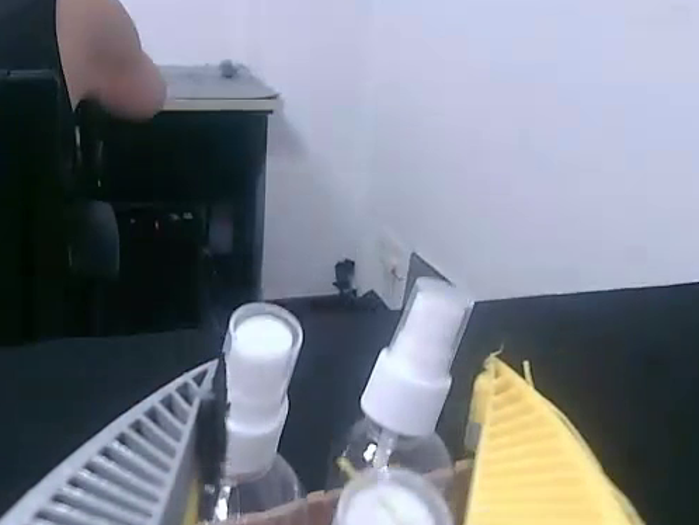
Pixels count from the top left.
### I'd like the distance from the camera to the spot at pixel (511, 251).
131 centimetres

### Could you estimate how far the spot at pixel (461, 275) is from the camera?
152 centimetres

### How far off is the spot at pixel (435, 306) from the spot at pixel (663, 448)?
28 centimetres

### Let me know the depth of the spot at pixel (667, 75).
92 centimetres

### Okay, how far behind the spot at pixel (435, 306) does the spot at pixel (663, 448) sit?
21 centimetres

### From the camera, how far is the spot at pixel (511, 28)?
126 centimetres

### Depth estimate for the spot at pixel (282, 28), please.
194 centimetres

